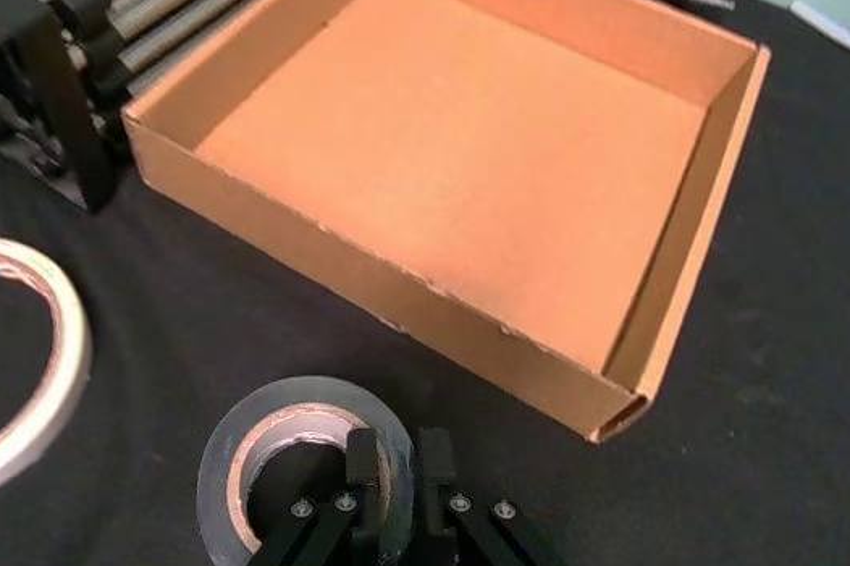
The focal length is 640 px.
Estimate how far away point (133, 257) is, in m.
0.239
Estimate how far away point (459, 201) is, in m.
0.267
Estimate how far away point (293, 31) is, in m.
0.298
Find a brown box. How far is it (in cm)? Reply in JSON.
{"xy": [485, 139], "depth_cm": 28.9}
